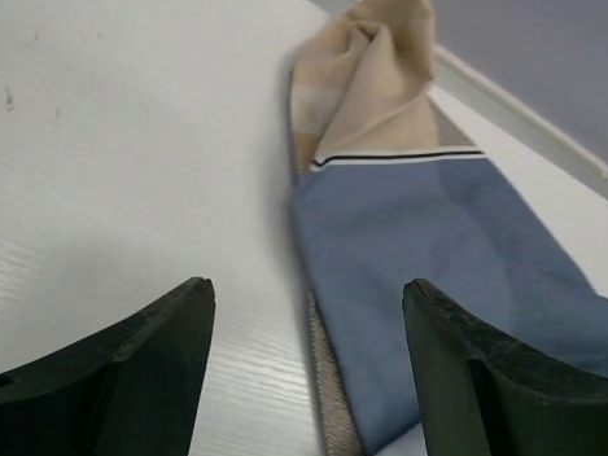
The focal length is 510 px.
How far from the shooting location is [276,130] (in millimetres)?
280

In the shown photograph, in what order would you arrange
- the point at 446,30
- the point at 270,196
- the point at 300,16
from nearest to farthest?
the point at 270,196, the point at 300,16, the point at 446,30

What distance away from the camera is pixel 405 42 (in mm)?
275

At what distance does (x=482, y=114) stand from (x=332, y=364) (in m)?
0.21

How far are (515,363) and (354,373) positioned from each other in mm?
191

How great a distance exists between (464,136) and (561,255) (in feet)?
0.38

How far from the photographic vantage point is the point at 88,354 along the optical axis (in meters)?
0.09

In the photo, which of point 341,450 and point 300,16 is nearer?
point 341,450

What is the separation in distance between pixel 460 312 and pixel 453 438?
0.088 feet

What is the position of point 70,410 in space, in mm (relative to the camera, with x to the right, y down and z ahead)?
(-33, 26, 73)

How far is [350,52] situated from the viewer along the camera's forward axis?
286 mm

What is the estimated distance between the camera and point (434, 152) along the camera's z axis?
31.9 cm

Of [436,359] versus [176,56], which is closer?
[436,359]

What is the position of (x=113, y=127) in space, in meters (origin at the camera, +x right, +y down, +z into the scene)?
(-0.090, -0.047, 0.244)

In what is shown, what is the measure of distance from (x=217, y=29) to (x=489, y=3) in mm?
166

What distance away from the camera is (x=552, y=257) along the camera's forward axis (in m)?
0.36

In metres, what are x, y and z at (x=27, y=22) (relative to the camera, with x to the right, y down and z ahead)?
(-0.125, -0.093, 0.236)

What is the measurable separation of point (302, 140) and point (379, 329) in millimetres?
112

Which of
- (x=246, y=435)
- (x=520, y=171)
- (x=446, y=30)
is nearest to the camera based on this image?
(x=246, y=435)

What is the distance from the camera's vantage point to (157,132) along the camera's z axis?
0.25 meters

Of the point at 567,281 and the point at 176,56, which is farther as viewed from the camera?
the point at 567,281

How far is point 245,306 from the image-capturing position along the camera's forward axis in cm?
25.6

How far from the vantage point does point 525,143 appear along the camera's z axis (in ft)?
1.22
